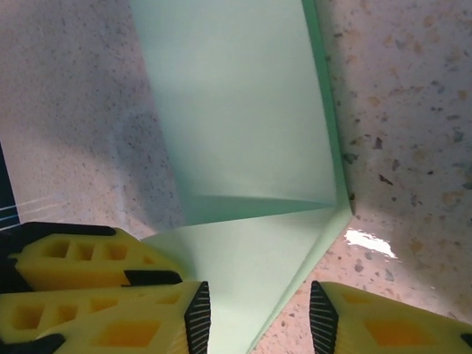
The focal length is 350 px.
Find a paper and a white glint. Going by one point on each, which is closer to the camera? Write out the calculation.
Paper: pixel (223, 17), depth: about 12.5 cm
White glint: pixel (364, 240), depth: about 10.5 cm
Compare the depths: 10.5 < 12.5
Answer: white glint
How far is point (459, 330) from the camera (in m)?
0.063
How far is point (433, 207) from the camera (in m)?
0.088
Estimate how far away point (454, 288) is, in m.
0.088
